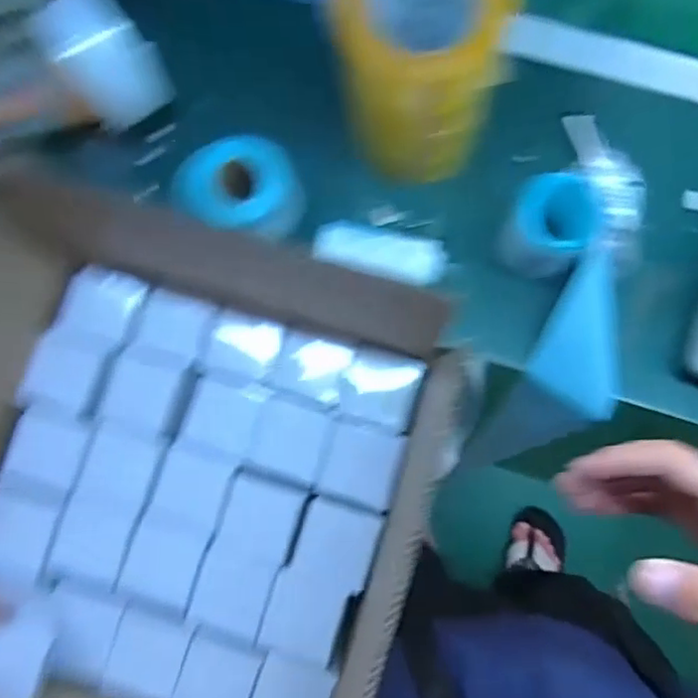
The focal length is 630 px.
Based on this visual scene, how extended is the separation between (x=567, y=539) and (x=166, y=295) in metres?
0.903

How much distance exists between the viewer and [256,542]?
0.602 m

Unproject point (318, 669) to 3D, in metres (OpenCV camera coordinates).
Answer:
(-0.028, 0.295, 0.576)

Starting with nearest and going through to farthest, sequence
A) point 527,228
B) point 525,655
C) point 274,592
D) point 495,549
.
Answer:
point 525,655 < point 527,228 < point 274,592 < point 495,549

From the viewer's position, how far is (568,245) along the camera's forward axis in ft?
1.673

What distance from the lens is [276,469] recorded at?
610 mm

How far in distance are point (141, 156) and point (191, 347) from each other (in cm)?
19.0

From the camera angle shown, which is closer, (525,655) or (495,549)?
(525,655)

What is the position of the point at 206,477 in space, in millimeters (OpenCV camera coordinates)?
(-139, 124, 612)

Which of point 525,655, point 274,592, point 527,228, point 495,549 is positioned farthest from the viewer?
point 495,549

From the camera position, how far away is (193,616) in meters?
0.591

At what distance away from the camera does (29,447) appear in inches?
24.22

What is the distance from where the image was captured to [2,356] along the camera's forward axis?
61.1 centimetres

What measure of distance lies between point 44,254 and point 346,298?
1.024 feet

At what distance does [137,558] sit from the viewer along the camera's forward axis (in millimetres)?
600

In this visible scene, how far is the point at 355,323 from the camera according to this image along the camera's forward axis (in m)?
0.632

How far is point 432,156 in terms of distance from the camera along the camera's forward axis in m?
0.541

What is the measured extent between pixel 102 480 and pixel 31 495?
2.68 inches

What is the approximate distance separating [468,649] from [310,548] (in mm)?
181

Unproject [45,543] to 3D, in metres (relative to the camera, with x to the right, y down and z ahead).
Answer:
(-0.287, 0.184, 0.602)

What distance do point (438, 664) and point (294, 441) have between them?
24.0 cm

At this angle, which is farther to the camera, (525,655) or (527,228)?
(527,228)
